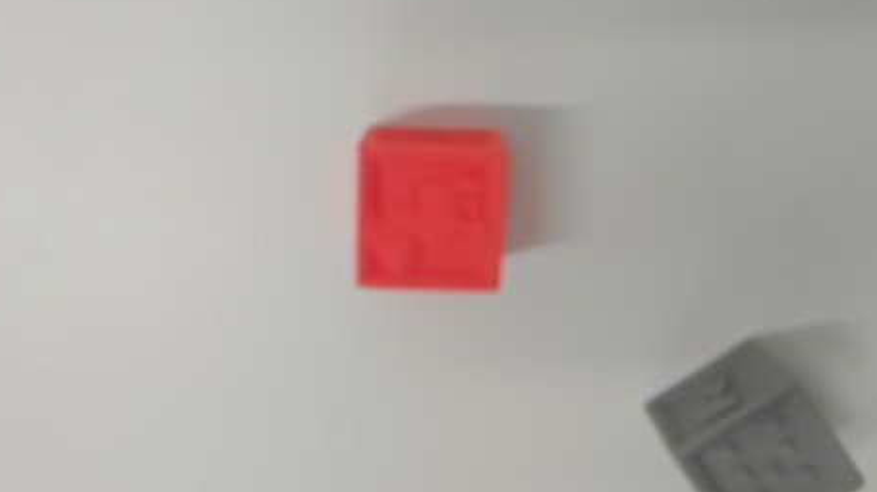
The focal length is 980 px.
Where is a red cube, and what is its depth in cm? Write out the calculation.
Location: (431, 182)
Edge pixels: (360, 207), (503, 211)
Span in pixels = √((503 − 360)² + (211 − 207)²) = 143 px
Physical span ≈ 5.2 cm
Depth = focal length × physical span / span in pixels = 980 × 5.2 / 143 = 35.6 cm
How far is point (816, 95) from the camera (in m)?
0.391
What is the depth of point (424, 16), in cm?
38.6
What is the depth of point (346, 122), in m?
0.398
